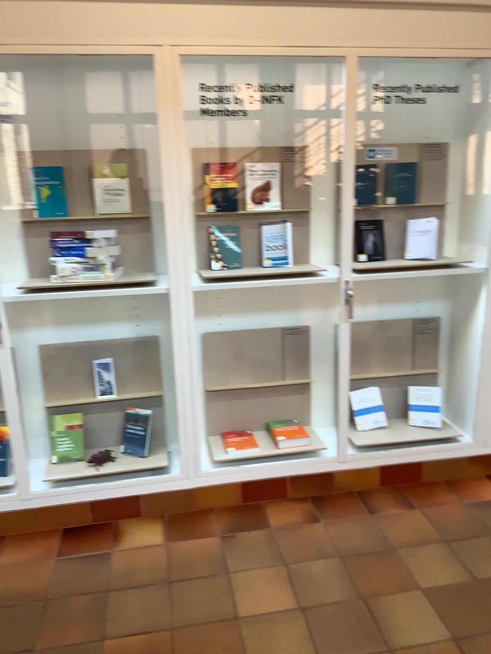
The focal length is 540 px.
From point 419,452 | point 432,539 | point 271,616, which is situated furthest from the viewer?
point 419,452

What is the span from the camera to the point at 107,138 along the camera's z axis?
8.62 ft

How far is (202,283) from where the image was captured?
8.55 ft

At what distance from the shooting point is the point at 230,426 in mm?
3066

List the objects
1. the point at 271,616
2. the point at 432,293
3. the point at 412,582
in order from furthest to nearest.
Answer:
the point at 432,293 > the point at 412,582 > the point at 271,616

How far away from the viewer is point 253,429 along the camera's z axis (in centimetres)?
307

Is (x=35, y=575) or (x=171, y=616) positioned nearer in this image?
(x=171, y=616)

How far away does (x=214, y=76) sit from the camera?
2654 mm

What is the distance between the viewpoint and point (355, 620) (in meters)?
2.02

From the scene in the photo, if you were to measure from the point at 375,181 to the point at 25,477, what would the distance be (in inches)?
91.3

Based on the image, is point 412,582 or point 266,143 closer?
point 412,582

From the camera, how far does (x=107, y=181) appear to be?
2615 mm

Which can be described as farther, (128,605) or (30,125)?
(30,125)

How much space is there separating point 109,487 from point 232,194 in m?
1.58

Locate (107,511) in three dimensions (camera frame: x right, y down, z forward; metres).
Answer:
(-0.67, 0.94, 2.67)

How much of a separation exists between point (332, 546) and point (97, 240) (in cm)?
177

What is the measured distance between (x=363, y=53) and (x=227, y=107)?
69cm

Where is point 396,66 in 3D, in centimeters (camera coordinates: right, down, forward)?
(78, -130, 280)

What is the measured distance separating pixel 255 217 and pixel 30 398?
1.51 metres

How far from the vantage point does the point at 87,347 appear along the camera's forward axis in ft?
9.41

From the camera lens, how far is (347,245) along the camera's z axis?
2633 millimetres

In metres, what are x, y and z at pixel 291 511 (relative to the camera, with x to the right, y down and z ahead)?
(0.23, 0.95, 2.70)

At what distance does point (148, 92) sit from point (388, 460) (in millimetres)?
2237
